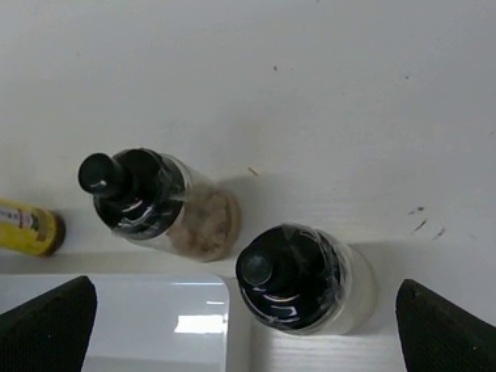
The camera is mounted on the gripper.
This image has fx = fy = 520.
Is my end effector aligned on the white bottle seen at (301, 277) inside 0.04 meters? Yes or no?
no
